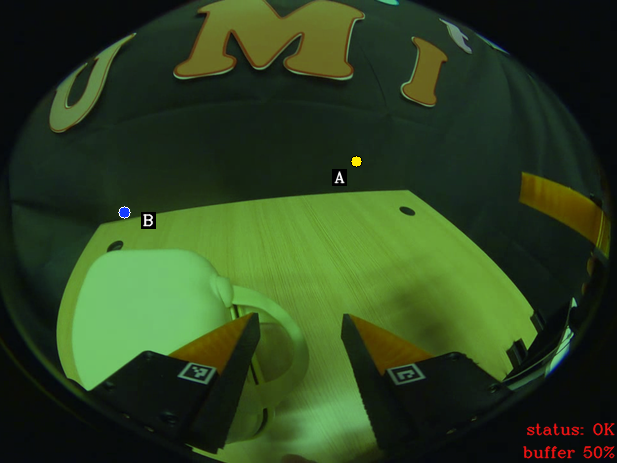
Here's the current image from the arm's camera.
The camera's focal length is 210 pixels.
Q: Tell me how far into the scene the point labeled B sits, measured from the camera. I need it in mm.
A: approximately 407 millimeters
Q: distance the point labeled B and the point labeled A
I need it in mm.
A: approximately 674 millimeters
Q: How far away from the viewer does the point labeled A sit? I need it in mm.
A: approximately 519 millimeters
